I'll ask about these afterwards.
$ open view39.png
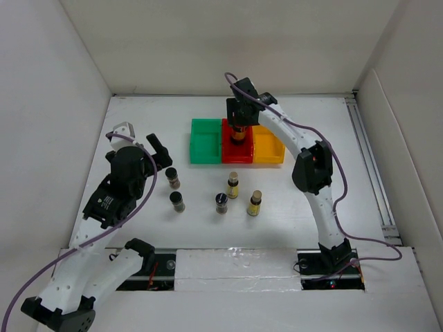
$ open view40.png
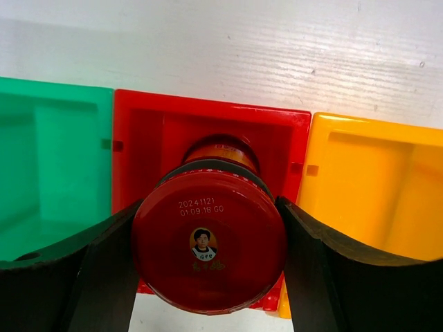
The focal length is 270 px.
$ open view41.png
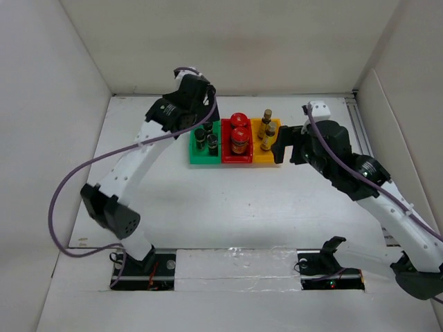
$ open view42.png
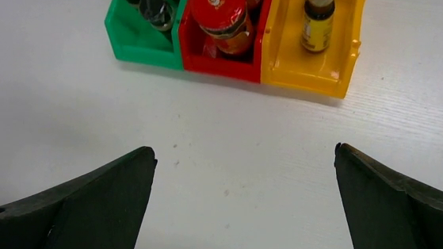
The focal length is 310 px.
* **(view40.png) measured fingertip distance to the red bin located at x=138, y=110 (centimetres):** 7
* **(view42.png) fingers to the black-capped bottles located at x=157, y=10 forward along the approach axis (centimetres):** 29
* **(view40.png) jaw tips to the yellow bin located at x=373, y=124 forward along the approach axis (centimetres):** 4
